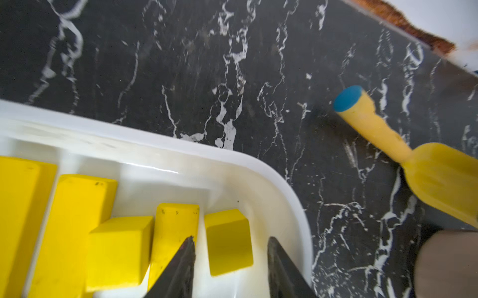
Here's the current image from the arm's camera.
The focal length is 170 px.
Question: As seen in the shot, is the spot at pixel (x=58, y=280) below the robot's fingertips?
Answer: Yes

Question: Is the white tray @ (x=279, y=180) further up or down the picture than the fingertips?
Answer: Up

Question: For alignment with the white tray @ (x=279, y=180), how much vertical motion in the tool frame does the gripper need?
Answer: Up by 36 millimeters

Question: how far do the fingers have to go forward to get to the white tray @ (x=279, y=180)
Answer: 10 millimeters

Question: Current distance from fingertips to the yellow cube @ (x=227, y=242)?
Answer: 15 millimeters

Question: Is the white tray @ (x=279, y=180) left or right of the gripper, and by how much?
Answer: Right by 24 millimeters

